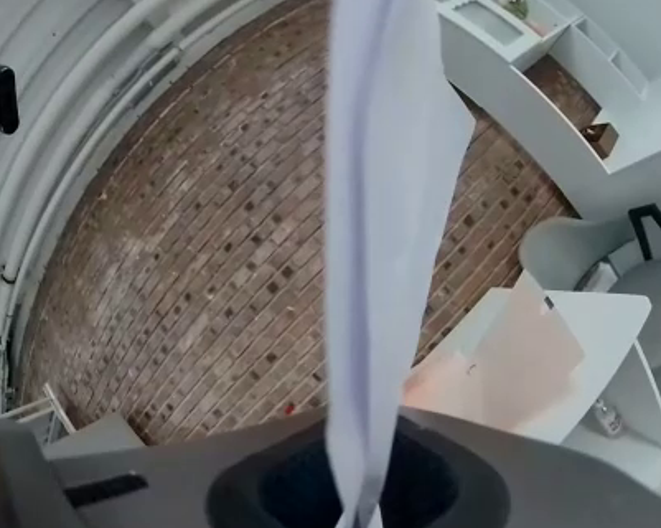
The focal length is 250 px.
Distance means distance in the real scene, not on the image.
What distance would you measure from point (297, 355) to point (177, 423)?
69.1 centimetres

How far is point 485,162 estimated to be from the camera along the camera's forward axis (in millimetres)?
881

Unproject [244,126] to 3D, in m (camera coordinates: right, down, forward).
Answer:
(-0.381, -0.596, 1.010)

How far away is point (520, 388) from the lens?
0.330m

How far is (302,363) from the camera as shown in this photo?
2.931ft

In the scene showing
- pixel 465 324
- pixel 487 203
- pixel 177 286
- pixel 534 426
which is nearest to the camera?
pixel 534 426

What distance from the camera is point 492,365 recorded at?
45.7 centimetres

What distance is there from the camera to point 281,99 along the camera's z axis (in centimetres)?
100.4

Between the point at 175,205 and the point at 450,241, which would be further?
the point at 175,205

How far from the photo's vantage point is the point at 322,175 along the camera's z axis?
0.949 m

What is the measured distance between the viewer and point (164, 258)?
997 mm

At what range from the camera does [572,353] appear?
23.8cm

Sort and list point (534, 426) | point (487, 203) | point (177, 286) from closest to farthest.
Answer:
point (534, 426) < point (487, 203) < point (177, 286)

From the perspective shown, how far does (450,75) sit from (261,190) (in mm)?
916

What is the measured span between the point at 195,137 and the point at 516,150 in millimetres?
1434

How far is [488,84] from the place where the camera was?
2.383 ft

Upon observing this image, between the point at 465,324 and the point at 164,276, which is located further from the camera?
the point at 164,276

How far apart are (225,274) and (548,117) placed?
4.370 ft

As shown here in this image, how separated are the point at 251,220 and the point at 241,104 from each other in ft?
1.841

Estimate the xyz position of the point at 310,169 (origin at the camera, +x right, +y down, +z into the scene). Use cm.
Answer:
(-8.2, -37.1, 95.6)

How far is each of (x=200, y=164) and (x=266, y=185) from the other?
0.343 meters

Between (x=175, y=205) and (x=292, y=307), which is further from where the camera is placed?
(x=175, y=205)

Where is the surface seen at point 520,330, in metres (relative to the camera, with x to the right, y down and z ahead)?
(0.375, 0.130, 0.398)
